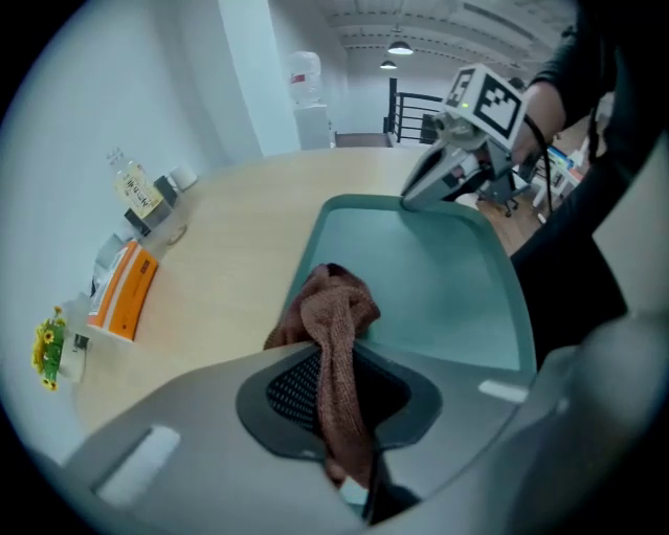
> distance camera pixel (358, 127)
Roughly 2904 mm from the viewpoint.
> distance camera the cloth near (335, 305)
Roughly 110 mm from the viewpoint.
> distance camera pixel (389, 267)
Roughly 162 mm from the viewpoint.
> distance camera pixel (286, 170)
Roughly 339 mm from the viewpoint.
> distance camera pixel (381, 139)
Roughly 2733 mm from the viewpoint.
